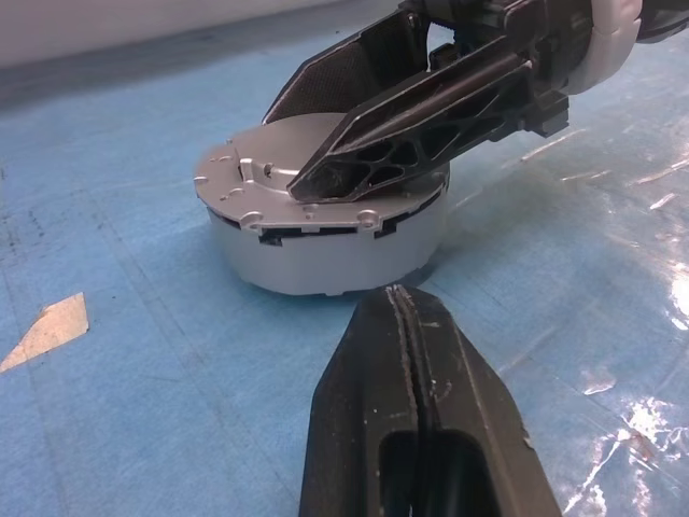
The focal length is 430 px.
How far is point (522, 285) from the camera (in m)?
0.16
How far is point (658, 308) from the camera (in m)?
0.15
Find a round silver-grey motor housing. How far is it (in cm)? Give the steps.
Pixel: (287, 247)
Edges: (206, 204), (445, 204)
Span in the image = 445 - 206 = 239 px
True span ≈ 7.9 cm
Depth = focal length × true span / span in the image = 430 × 7.9 / 239 = 14.2 cm
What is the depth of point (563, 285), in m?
0.16
